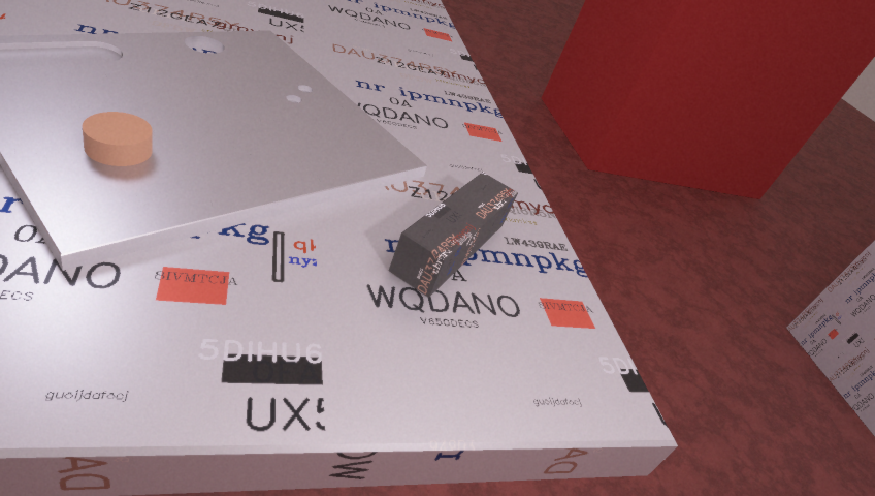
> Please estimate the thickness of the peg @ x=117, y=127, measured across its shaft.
About 29 millimeters.
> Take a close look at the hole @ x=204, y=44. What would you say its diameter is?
About 25 millimeters.
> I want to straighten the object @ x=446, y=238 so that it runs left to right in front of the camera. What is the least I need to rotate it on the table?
About 59 degrees.
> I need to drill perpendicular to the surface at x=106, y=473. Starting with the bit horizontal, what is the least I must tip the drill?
About 0 degrees.
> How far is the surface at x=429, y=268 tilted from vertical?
About 0 degrees.
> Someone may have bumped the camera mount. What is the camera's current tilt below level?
About 37 degrees.
